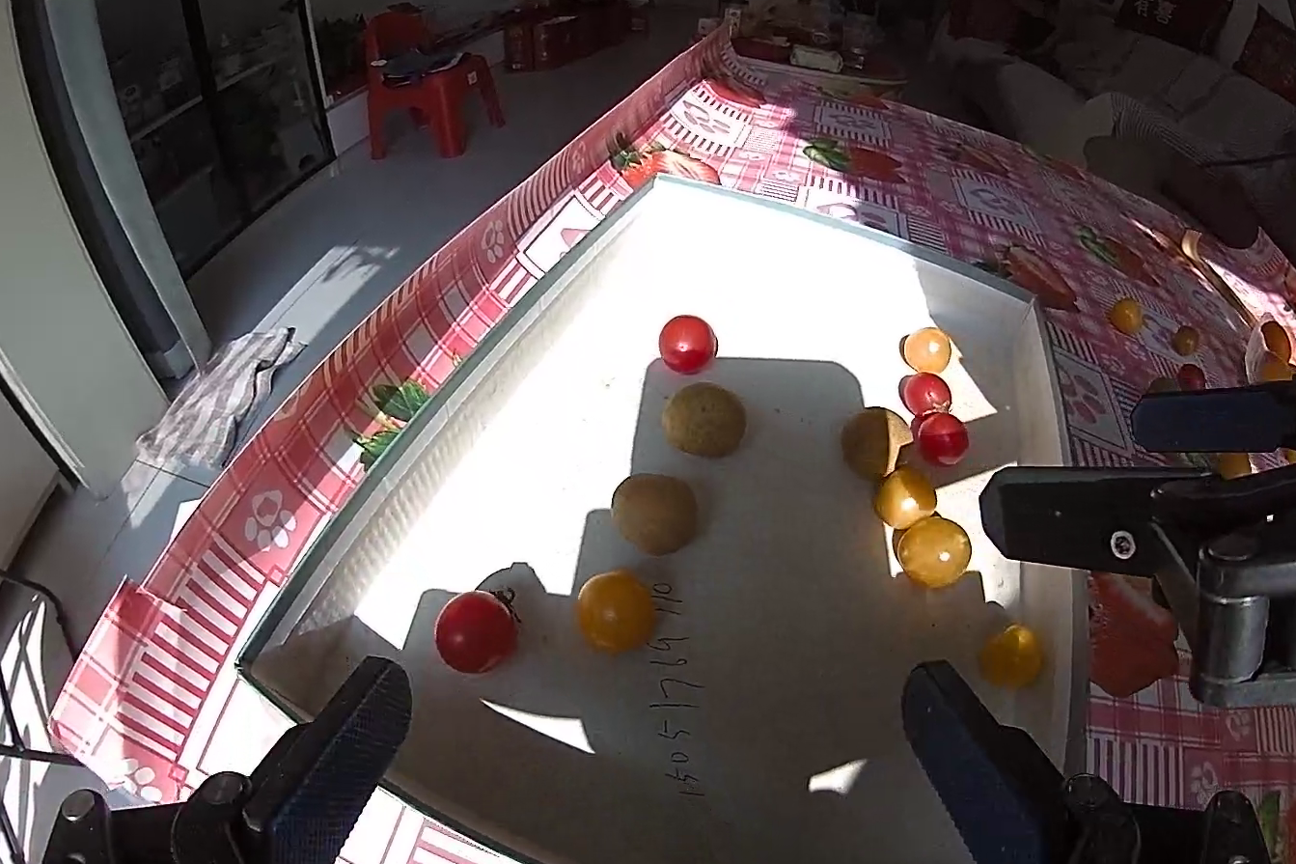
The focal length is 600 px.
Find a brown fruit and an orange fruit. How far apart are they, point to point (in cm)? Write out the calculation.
Brown fruit: at (650, 508), depth: about 16.7 cm
Orange fruit: at (613, 608), depth: about 14.9 cm
Gap across the image: about 2.7 cm
Depth gap = 16.7 - 14.9 = 1.8 cm
Distance = sqrt(gap across the image^2 + depth gap^2) = sqrt(2.7^2 + 1.8^2) = 3.2 cm
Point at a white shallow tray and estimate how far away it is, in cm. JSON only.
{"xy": [812, 839], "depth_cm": 13.1}
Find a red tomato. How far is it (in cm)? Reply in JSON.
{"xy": [474, 630], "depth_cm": 14.1}
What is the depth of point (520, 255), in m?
0.250
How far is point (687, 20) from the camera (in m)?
3.572
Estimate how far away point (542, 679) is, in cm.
15.4
